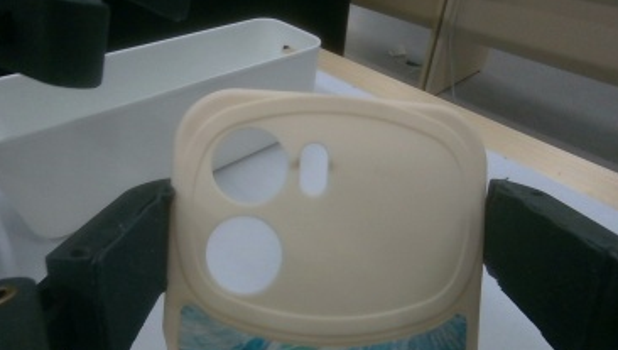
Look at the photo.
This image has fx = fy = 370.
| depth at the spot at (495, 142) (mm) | 419 |
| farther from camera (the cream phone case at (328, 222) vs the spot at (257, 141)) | spot at (257, 141) |
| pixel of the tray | (134, 137) |
